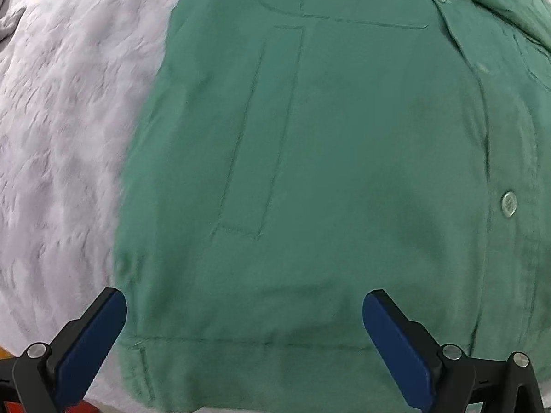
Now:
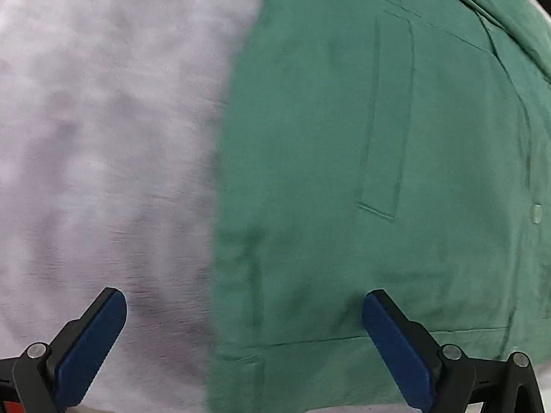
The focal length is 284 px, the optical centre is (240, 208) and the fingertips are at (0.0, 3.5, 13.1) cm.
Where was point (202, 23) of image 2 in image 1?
[122, 88]
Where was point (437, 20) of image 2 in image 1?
[352, 13]
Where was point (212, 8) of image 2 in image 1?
[130, 72]
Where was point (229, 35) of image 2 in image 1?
[138, 95]
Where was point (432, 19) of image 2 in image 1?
[344, 14]
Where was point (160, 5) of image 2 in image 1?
[97, 78]
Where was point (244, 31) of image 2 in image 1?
[149, 89]
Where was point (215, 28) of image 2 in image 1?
[129, 91]
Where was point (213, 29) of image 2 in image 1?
[128, 92]
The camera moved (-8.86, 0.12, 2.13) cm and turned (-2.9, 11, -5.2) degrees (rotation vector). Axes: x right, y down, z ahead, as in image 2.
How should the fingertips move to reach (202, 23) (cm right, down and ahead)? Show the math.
In image 1: (122, 88)
Lens distortion: too large to triangulate
Depth by eye ≈ 13.7 cm
Right of the camera ≈ -2.2 cm
Down from the camera ≈ -10.6 cm
From the fingertips = (right, down, depth) − fingertips = (-2.2, -10.6, 13.7) − (0.0, 3.5, 13.1) = (-2.2, -14.1, 0.6) cm
Would the fingertips close on that exact spot? no
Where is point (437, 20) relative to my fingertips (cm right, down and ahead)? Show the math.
In image 1: (352, 13)
Lens distortion: too large to triangulate
Depth by eye ≈ 14.1 cm
Right of the camera ≈ 15.2 cm
Down from the camera ≈ -14.4 cm
From the fingertips = (right, down, depth) − fingertips = (15.2, -14.4, 14.1) − (0.0, 3.5, 13.1) = (15.2, -17.9, 1.0) cm
Would the fingertips close on that exact spot? no
